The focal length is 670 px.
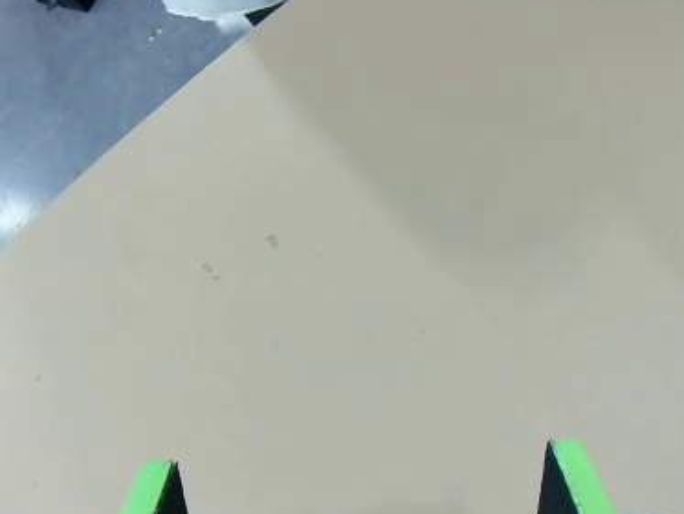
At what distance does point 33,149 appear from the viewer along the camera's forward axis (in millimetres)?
1724

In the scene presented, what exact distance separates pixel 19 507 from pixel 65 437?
3.30 inches

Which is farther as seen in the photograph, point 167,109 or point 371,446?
point 167,109

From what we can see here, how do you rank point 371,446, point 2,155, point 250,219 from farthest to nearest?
point 2,155, point 250,219, point 371,446

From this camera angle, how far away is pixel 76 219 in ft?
1.889

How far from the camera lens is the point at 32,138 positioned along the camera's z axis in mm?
1741

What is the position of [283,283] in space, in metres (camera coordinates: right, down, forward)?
(-0.045, 0.020, 0.508)

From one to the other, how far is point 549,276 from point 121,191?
370 millimetres

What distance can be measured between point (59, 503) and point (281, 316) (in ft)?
0.833

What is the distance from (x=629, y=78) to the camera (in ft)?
1.586

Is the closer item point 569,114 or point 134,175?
point 569,114

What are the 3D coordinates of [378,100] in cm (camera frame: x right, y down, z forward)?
(3.1, -12.8, 53.3)

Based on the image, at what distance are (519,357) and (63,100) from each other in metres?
1.676

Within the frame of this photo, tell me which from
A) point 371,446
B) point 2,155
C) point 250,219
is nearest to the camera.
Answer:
point 371,446

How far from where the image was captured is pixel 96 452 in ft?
1.662

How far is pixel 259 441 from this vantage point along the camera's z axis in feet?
1.565

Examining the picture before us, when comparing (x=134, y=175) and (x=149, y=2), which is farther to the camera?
(x=149, y=2)

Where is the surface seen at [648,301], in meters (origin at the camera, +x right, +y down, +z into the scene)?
(0.217, 0.032, 0.435)

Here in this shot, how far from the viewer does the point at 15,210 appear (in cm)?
168.2

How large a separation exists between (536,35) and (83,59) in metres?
1.605

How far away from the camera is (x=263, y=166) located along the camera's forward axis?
0.541 metres

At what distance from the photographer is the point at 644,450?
0.408 metres

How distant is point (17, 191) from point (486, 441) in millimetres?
1643
